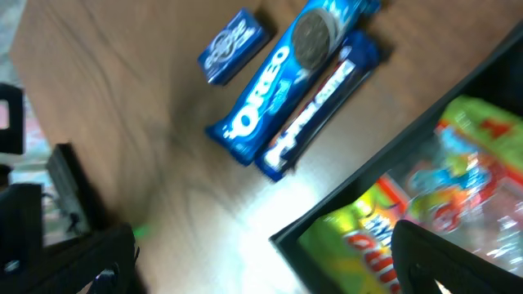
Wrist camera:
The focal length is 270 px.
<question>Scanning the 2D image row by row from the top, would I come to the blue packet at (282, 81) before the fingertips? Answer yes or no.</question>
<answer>Yes.</answer>
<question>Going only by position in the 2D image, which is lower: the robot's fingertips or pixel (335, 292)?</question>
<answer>Pixel (335, 292).</answer>
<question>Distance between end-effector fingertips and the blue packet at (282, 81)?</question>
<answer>Around 157 mm.</answer>
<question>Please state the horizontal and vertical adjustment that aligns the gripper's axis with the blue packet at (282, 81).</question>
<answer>18 mm right, then 28 mm up.</answer>
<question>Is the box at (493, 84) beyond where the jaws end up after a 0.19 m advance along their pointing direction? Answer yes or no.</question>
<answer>No.</answer>
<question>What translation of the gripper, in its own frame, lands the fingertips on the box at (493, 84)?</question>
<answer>152 mm right, then 36 mm up, then 101 mm forward.</answer>
